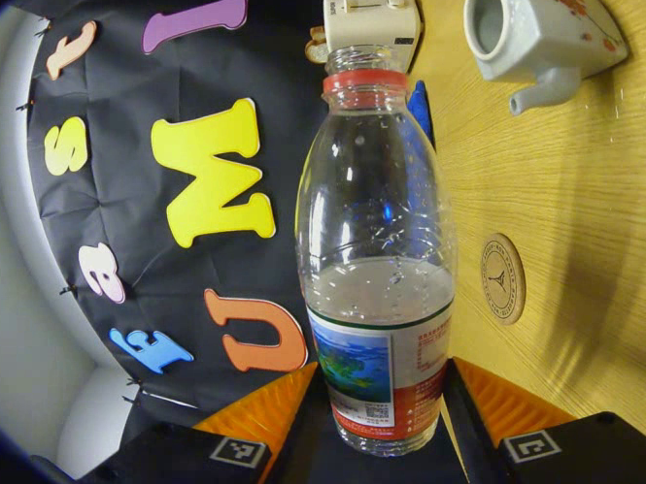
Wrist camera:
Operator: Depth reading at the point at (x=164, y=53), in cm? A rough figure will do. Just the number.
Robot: 59
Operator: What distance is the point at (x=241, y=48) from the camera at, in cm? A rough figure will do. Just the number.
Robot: 56
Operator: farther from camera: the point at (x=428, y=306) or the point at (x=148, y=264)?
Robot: point at (x=148, y=264)
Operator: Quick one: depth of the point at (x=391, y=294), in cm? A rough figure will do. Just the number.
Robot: 9
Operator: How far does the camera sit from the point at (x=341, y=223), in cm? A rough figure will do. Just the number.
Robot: 9
